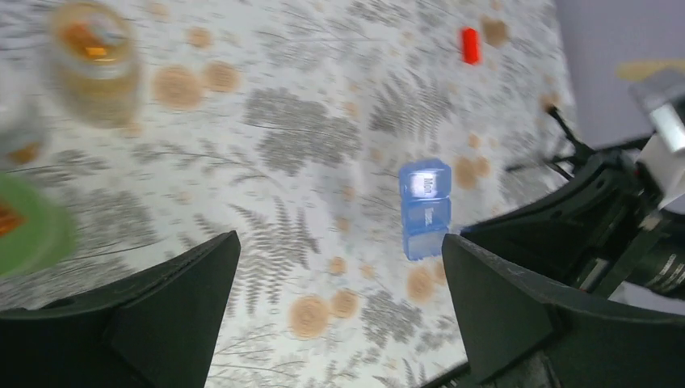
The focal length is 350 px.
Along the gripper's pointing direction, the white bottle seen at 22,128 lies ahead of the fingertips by 72 millimetres.
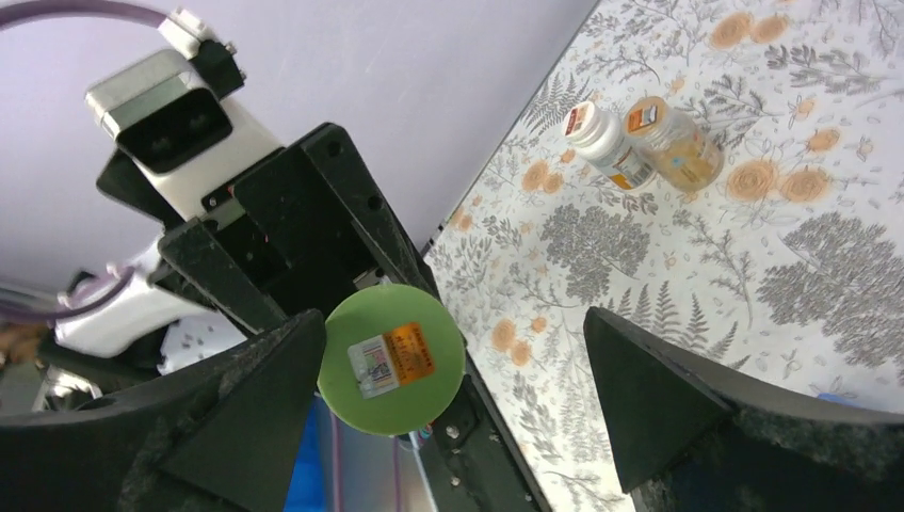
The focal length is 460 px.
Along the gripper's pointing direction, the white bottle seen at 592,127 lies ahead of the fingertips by 284 millimetres.
